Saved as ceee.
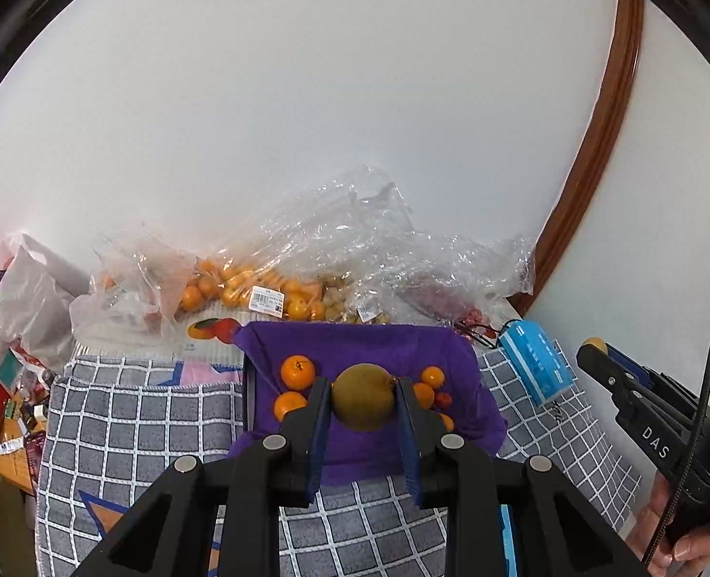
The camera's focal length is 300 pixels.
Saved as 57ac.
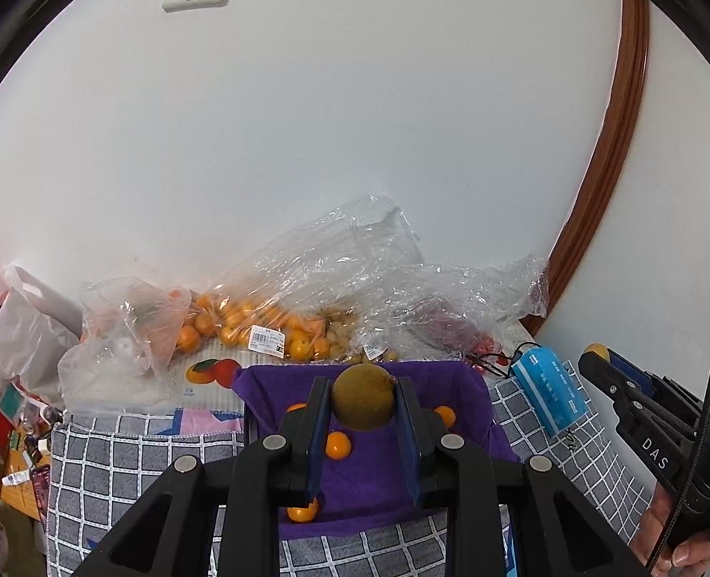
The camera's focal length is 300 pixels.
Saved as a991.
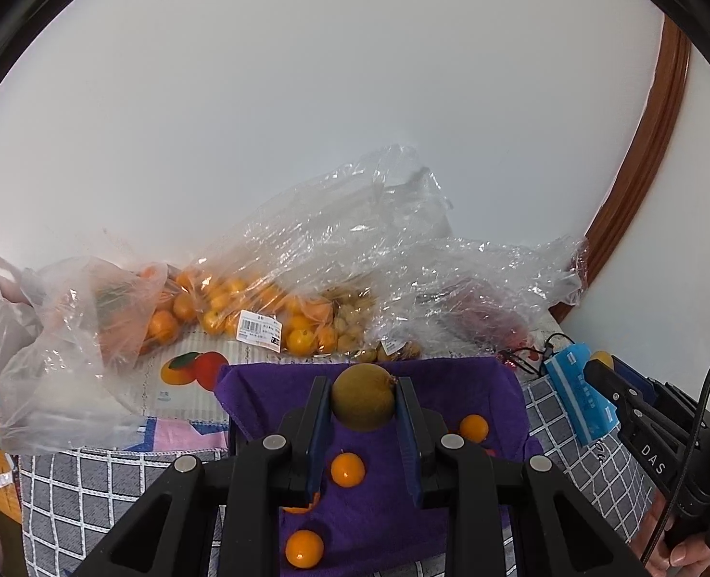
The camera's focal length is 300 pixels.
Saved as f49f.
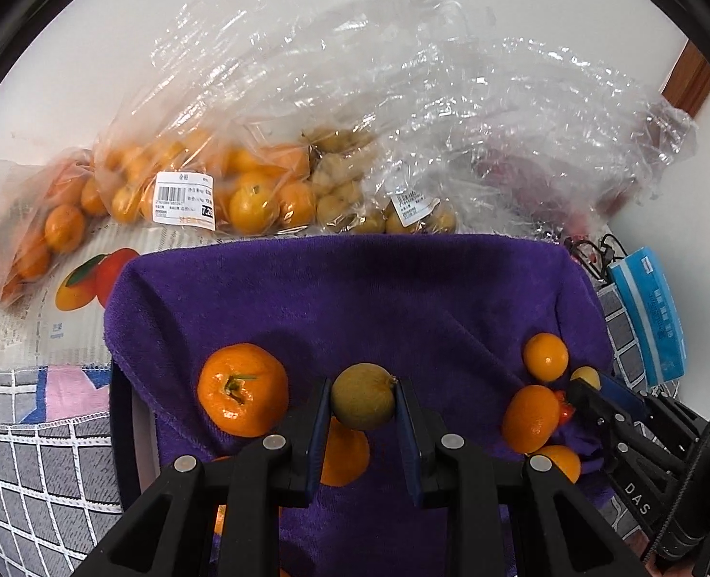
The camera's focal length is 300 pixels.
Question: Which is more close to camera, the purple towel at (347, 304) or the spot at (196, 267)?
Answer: The spot at (196, 267)

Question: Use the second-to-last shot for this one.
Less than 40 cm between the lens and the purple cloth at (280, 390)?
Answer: Yes

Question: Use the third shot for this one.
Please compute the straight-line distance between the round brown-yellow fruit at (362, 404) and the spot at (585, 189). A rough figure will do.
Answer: 58 cm

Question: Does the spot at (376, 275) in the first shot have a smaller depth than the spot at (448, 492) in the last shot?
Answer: No

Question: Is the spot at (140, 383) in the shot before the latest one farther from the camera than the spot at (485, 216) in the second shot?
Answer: No

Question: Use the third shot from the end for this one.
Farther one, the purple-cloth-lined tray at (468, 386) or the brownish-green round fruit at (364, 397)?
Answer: The purple-cloth-lined tray

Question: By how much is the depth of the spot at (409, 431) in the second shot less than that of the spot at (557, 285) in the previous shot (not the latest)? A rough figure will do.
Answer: 16 cm

